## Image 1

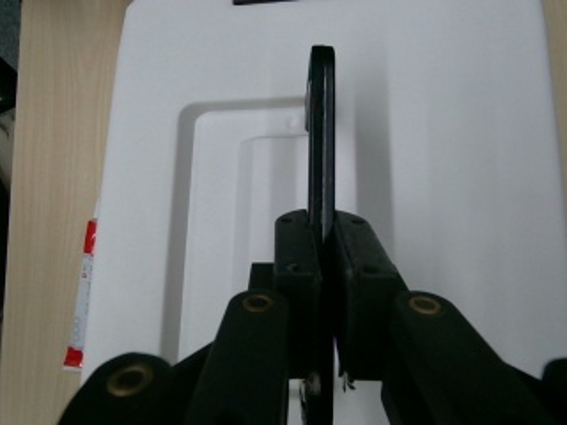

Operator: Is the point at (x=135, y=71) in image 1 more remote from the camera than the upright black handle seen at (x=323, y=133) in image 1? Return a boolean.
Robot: True
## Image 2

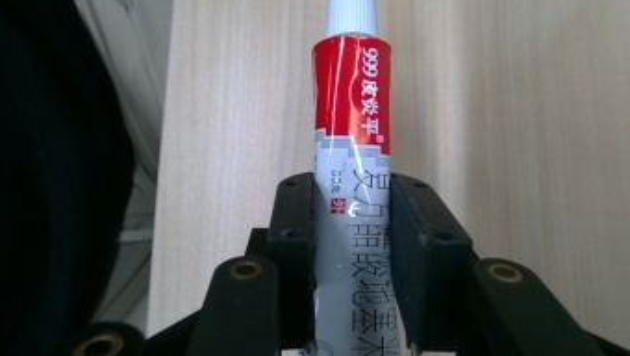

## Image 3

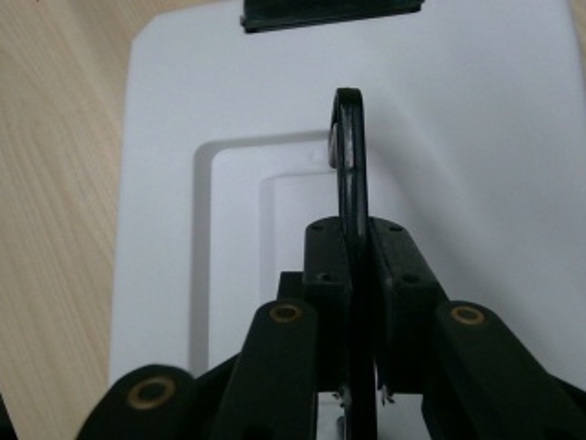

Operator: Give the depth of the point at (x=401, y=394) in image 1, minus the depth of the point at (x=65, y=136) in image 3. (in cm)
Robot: -13.6 cm.
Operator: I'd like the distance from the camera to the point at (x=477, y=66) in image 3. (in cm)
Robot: 14.2 cm.
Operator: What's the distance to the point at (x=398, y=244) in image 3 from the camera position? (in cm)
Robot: 8.9 cm.
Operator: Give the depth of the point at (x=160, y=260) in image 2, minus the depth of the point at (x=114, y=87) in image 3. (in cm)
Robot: -4.2 cm.
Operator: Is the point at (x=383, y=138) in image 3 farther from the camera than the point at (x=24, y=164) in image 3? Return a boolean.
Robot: False
